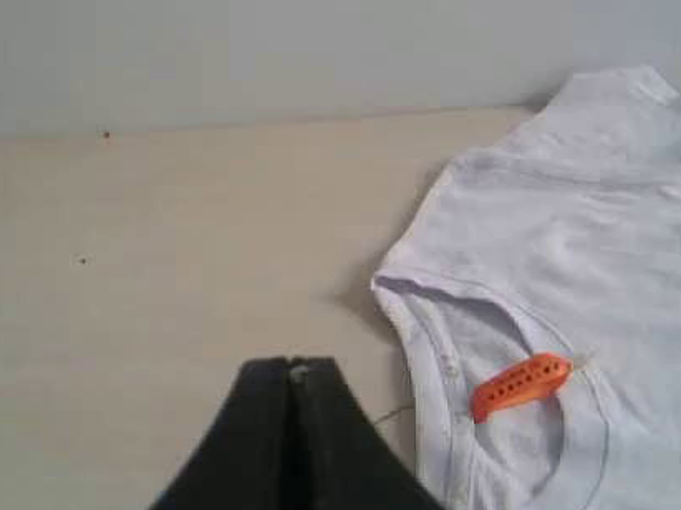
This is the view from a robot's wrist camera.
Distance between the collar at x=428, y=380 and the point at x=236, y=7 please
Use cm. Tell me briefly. 35.3 cm or so.
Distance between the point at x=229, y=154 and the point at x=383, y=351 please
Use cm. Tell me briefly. 27.8 cm or so.
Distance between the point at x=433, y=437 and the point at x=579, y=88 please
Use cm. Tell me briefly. 38.5 cm or so.
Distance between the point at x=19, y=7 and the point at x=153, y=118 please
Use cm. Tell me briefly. 13.8 cm or so.
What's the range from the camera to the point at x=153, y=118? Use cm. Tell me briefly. Roughly 68.5 cm.
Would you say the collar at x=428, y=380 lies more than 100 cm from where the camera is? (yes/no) no
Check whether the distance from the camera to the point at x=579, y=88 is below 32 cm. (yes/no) no
